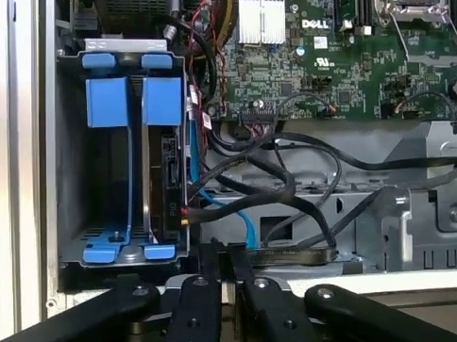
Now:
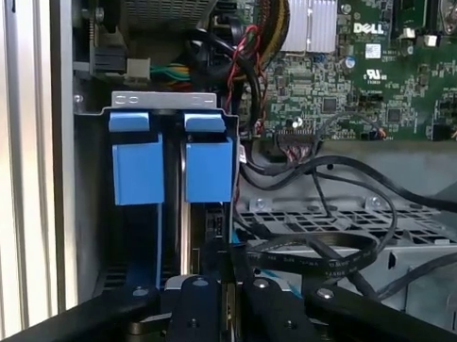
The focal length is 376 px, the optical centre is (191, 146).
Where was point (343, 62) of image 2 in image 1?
[295, 52]
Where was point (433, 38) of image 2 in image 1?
[368, 28]
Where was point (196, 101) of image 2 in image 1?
[151, 45]
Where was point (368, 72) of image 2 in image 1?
[318, 60]
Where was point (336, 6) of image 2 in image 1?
[284, 5]
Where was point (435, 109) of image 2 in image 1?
[380, 91]
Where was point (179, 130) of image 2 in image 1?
[141, 74]
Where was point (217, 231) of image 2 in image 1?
[171, 152]
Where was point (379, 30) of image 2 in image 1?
[324, 25]
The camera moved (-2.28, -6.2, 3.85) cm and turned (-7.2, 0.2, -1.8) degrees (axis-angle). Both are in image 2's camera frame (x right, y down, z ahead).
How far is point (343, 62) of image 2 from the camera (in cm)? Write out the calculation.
Same point in image 1: (295, 52)
Lens distortion: small
Corrected for the turn = (295, 52) rotated by (7.2, -0.2, 1.8) degrees = (302, 4)
Disparity in y = 4 - 62 = -58 px
Pixels from centre = 4 - 146 = -142 px
Depth = (focal length * move down - pixels from centre * move ahead) / disparity = (376 * (-6.2) - (-142) * 3.85) / (-58) = (-2331.2 - (-546.7)) / (-58) = -1784.5 / (-58) = 30.8 cm
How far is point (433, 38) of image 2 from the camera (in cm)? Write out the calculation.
Same point in image 1: (368, 28)
Lens distortion: small
Corrected for the turn = (368, 28) rotated by (7.2, -0.2, 1.8) degrees = (379, -20)
Disparity in y = -20 - 38 = -58 px
Pixels from centre = -20 - 146 = -166 px
Depth = (focal length * move down - pixels from centre * move ahead) / disparity = (376 * (-6.2) - (-166) * 3.85) / (-58) = (-2331.2 - (-639.1)) / (-58) = -1692.1 / (-58) = 29.2 cm
